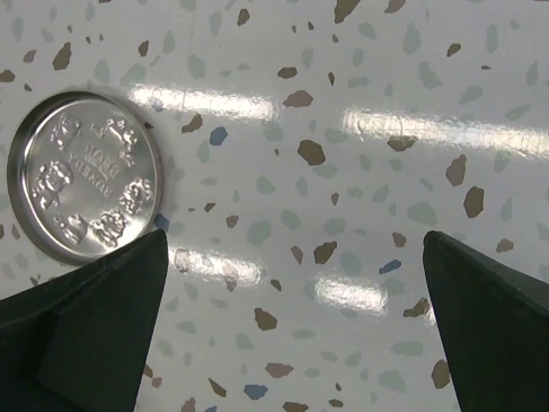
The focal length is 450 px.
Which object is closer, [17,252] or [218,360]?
[218,360]

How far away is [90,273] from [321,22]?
24.9 cm

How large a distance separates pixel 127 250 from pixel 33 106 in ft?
0.947

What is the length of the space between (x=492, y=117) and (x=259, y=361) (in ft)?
0.777

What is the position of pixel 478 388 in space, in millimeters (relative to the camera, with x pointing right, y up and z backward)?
(49, -44, -104)

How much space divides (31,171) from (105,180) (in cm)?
7.1

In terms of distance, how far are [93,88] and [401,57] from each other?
0.237 metres

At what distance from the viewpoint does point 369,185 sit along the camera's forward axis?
30.0cm

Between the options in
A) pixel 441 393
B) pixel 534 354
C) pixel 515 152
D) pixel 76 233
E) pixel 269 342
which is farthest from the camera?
pixel 76 233

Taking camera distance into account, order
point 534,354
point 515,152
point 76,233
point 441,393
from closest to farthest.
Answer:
point 534,354, point 515,152, point 441,393, point 76,233

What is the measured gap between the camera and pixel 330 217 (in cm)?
31.0

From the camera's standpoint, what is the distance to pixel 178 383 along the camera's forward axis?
35.9cm

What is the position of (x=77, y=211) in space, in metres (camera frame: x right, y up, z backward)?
(-0.159, -0.004, -0.367)

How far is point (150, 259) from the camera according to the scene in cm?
13.5

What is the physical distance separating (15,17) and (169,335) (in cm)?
28.9

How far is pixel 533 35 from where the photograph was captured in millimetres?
260

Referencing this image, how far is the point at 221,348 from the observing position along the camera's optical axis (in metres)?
0.345

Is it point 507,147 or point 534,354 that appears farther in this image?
point 507,147

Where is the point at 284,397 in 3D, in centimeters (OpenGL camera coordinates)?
(0.8, -14.2, -33.4)

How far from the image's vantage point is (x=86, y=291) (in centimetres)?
9.6

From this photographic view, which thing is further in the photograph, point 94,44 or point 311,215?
point 94,44

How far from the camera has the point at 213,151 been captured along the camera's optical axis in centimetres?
33.0

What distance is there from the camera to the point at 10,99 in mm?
377
